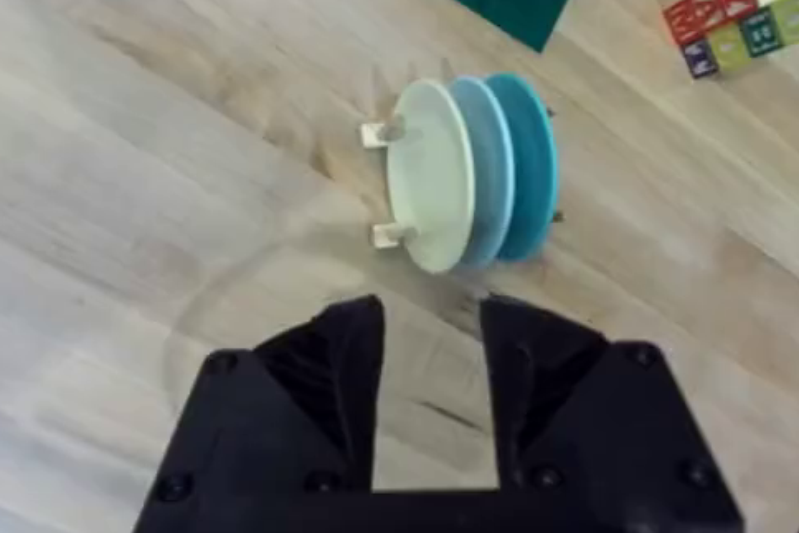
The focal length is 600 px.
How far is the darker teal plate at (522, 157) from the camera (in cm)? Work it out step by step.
Physical size ≈ 9.9 cm
Opposite edges: (516, 76), (531, 255)
Apparent size = sqrt((531 - 516)^2 + (255 - 76)^2) = 180 px
Distance from the camera = focal length * physical size / apparent size = 600 * 9.9 / 180 = 33.0 cm
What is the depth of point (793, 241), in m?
0.509
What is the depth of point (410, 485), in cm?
43.6
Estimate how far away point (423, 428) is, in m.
0.436
